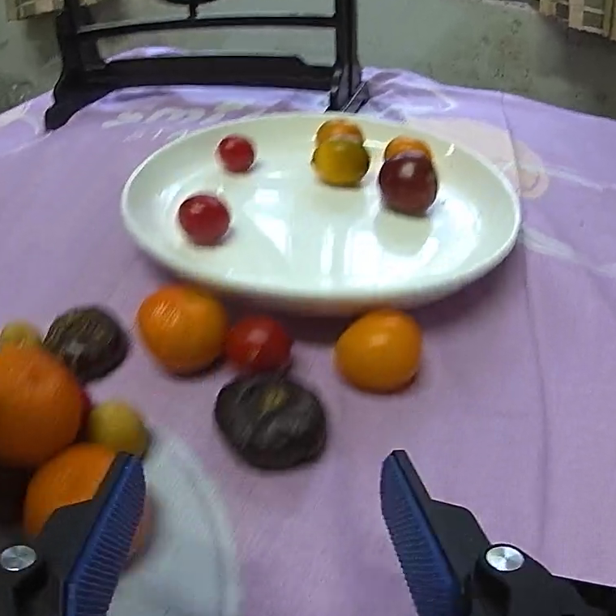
Question: Determine whether the small orange seen at <181, 325> is wider than 3 cm.
(1) Yes (2) No
Answer: (1)

Question: Which one is farther, camera-wise: the small orange seen at <181, 325> or the plate seen at <312, 248>?
(1) the small orange (2) the plate
Answer: (2)

Question: How far is the yellow-green round fruit seen at <114, 424> from me, looking through this camera?
(1) 10.1 cm (2) 19.1 cm
Answer: (2)

